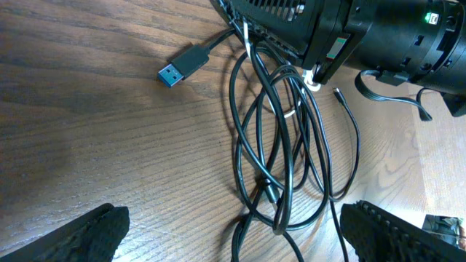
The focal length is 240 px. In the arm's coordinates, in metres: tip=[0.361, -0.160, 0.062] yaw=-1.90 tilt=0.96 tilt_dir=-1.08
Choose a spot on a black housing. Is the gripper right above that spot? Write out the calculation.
Black housing: at (378, 36)
Spot straight below the gripper: (152, 200)
Offset right in the image: about 0.089 m
Offset up in the image: about 0.102 m
Image right, in the arm's axes = (cos(yaw), sin(yaw)) = (cos(-1.90), sin(-1.90)) = (-0.323, -0.946)
Image up, in the arm's axes = (-sin(yaw), cos(yaw)) = (0.946, -0.323)
Move = offset right * image right + offset up * image up = 0.089 * (-0.323, -0.946) + 0.102 * (0.946, -0.323) = (0.068, -0.117) m
Target = tip + move = (0.361, -0.160) + (0.068, -0.117) = (0.429, -0.277) m
Distance to move = sqrt(0.068^2 + (-0.117)^2) = 0.135 m
Lined up (within 0.02 m)? 0.135 >= 0.02, so no
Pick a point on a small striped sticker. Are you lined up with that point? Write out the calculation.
Small striped sticker: at (336, 49)
Spot straight below the gripper: (152, 200)
Offset right in the image: about 0.079 m
Offset up in the image: about 0.099 m
Image right, in the arm's axes = (cos(yaw), sin(yaw)) = (cos(-1.90), sin(-1.90)) = (-0.323, -0.946)
Image up, in the arm's axes = (-sin(yaw), cos(yaw)) = (0.946, -0.323)
Move = offset right * image right + offset up * image up = 0.079 * (-0.323, -0.946) + 0.099 * (0.946, -0.323) = (0.068, -0.107) m
Target = tip + move = (0.361, -0.160) + (0.068, -0.107) = (0.429, -0.267) m
Distance to move = sqrt(0.068^2 + (-0.107)^2) = 0.127 m
Lined up (within 0.02 m)? 0.127 >= 0.02, so no
